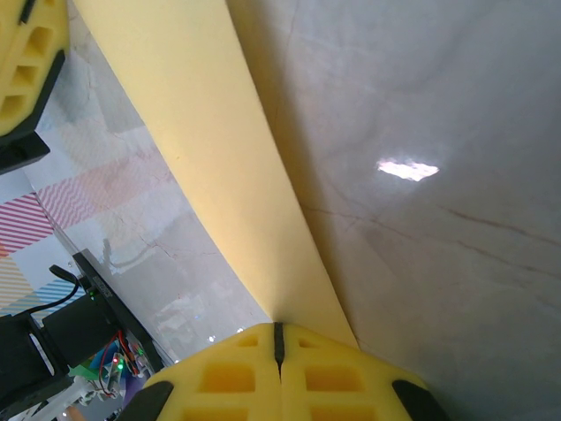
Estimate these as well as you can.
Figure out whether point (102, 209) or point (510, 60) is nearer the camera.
point (510, 60)
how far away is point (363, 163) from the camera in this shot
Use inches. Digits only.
2
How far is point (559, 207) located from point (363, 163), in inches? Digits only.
1
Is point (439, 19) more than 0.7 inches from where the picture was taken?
yep
